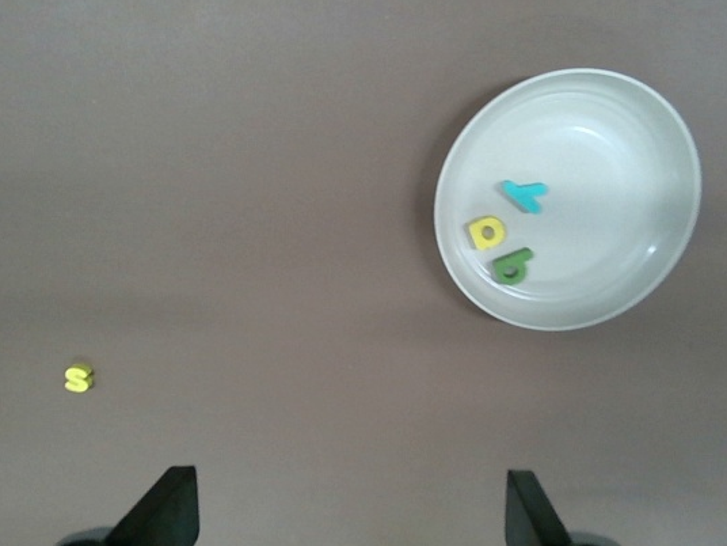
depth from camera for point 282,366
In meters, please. 0.471 meters
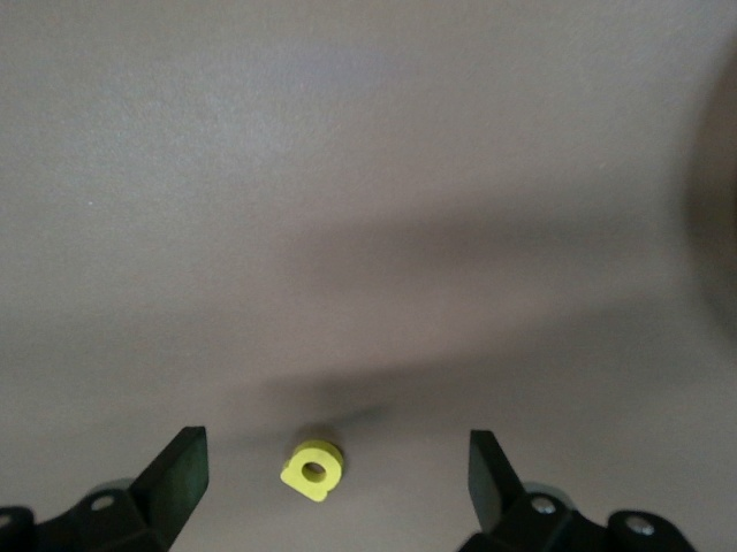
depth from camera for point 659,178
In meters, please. 0.182 meters
